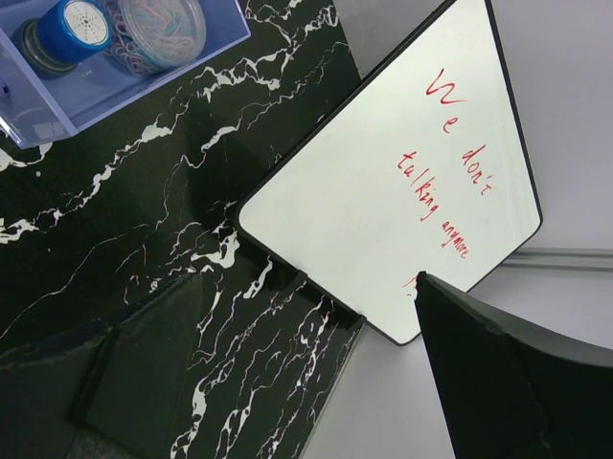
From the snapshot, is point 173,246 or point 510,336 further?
point 173,246

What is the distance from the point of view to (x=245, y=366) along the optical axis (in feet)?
1.254

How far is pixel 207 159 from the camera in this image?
0.346 meters

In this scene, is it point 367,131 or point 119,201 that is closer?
point 119,201

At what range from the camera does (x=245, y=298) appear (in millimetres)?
382

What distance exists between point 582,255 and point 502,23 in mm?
367

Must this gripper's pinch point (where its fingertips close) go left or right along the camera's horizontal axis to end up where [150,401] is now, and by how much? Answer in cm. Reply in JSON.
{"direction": "left", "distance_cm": 4.2}

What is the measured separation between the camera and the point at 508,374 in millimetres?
78

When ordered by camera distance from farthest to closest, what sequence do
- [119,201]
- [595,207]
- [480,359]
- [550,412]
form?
[595,207] > [119,201] > [480,359] > [550,412]

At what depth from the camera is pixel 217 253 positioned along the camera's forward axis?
35.5cm

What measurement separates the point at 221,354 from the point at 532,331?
318 millimetres

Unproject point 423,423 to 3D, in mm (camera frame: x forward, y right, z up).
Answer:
(505, 154, -258)

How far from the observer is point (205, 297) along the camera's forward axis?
34.4 cm

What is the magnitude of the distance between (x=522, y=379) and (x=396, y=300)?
0.462 m

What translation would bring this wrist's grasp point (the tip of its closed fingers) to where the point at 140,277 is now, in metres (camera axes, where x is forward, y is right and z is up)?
(0.147, -0.133, -0.016)

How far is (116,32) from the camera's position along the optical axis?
25.2 cm

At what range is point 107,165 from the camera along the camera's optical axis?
0.276 meters

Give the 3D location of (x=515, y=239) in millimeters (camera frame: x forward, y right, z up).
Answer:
(567, 313, -9)

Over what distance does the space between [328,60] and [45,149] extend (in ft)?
1.192

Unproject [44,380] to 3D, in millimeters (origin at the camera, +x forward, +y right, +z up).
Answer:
(63, -45, -25)

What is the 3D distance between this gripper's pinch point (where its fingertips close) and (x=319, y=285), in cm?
28.9

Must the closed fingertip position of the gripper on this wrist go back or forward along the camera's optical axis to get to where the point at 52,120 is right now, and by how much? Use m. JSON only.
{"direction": "forward", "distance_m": 0.040}

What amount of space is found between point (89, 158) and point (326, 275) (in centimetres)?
26.2

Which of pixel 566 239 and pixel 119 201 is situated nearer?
pixel 119 201

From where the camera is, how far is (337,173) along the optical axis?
1.170ft

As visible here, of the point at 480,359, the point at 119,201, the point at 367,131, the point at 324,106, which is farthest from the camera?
the point at 324,106

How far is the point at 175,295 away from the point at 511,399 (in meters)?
0.098
